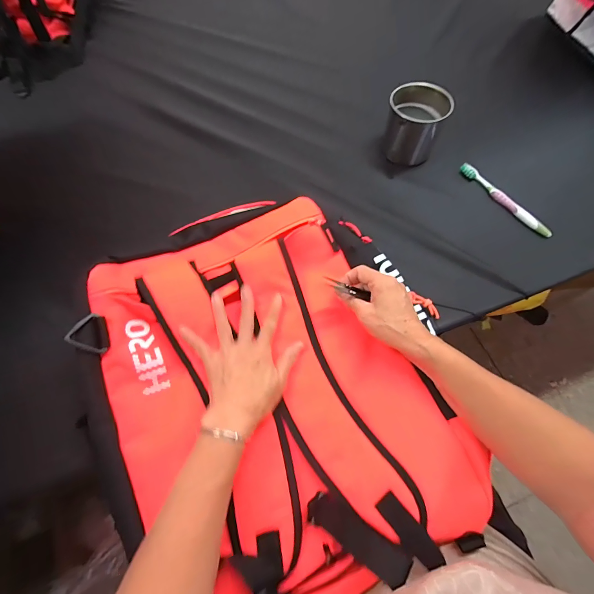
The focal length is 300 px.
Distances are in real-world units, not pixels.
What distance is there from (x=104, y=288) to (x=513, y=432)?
0.490 m

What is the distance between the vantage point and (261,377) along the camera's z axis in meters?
0.354

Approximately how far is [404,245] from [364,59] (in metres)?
0.772

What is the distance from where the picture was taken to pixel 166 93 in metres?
0.666

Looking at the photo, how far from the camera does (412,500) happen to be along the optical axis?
308 mm

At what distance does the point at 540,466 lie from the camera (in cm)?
29.9

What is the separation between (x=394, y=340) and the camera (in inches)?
13.85

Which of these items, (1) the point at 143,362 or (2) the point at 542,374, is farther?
(2) the point at 542,374

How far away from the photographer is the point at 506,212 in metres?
0.522

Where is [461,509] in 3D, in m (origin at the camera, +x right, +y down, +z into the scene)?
(0.175, 0.226, 0.319)

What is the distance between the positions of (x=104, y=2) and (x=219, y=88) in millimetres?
489

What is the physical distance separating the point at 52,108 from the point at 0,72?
18.5 centimetres

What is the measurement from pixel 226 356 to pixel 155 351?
0.307 feet

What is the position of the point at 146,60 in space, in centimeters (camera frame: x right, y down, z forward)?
(-36.5, -57.5, 73.2)

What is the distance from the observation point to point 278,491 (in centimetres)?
33.2

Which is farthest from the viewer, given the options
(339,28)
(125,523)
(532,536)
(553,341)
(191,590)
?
(553,341)

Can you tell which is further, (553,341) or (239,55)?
(553,341)

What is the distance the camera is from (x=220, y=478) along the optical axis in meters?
0.283

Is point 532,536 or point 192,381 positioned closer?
point 192,381

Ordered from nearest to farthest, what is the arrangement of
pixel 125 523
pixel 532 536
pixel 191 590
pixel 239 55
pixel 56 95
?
pixel 191 590 < pixel 125 523 < pixel 532 536 < pixel 56 95 < pixel 239 55

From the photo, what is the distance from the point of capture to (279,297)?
16.26 inches

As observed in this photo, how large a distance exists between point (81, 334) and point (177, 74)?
0.668 m

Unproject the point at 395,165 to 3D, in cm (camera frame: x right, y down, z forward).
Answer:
(19.0, -25.4, 58.3)
